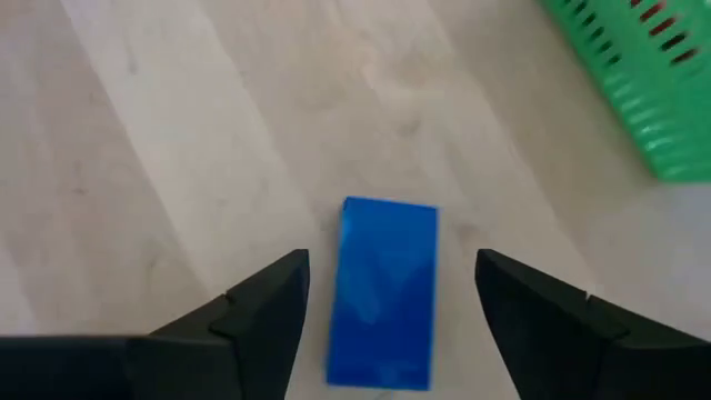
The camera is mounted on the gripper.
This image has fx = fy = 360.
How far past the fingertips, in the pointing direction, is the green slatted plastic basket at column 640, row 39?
6.5 centimeters
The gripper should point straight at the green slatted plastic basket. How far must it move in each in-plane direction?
right: 10.5 centimeters, then up: 6.6 centimeters
